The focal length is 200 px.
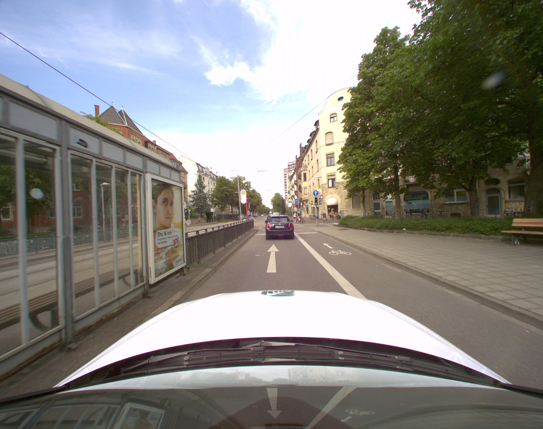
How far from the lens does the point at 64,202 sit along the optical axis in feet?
7.00

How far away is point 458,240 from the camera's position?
25.4ft

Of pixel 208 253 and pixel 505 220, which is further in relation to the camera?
pixel 505 220

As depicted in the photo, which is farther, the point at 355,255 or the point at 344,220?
the point at 344,220

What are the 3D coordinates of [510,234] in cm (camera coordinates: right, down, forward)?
(830, 73, 717)

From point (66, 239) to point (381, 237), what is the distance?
10.9 metres

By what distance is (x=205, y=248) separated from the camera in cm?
634

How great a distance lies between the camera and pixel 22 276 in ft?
5.71

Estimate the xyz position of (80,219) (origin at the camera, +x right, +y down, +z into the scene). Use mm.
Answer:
(-2221, 74, 2316)

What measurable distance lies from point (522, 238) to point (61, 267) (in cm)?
1127

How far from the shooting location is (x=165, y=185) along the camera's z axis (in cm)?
402

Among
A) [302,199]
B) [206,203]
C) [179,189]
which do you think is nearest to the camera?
[179,189]

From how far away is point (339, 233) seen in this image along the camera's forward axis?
43.2 ft

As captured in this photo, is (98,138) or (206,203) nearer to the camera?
(98,138)

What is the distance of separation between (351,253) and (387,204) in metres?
24.8

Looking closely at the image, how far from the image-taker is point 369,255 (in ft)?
23.3

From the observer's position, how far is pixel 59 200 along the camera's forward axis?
6.99 ft

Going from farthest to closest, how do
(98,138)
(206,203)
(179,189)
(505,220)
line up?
(206,203) → (505,220) → (179,189) → (98,138)

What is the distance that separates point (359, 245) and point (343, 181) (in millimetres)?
25156

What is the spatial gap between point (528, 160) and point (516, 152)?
0.52 meters

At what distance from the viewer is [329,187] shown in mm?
32784

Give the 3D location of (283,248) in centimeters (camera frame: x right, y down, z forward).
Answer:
(33, 147, 851)

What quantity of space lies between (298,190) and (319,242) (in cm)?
5998
